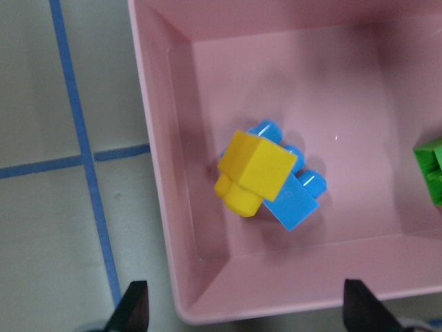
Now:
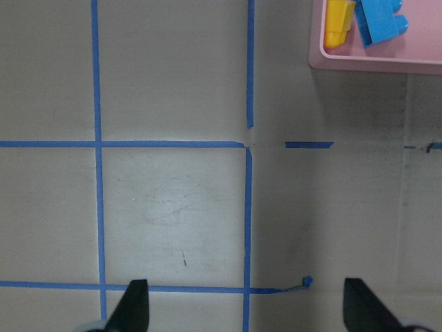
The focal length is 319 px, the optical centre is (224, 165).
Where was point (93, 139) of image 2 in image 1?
out of view
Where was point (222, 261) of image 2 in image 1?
out of view
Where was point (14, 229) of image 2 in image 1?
out of view
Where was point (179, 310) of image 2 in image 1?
out of view
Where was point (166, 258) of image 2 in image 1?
out of view
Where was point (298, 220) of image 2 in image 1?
out of view
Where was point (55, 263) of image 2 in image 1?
out of view
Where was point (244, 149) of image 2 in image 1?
out of view
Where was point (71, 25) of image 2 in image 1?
out of view
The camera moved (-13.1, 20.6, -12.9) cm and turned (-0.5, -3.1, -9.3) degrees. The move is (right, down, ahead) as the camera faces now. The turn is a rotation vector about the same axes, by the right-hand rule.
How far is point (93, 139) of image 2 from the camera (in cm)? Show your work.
In image 1: out of view, so can't triangulate
Depth ≈ 51.5 cm
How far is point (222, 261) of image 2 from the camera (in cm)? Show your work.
In image 1: out of view, so can't triangulate
Depth ≈ 52.7 cm
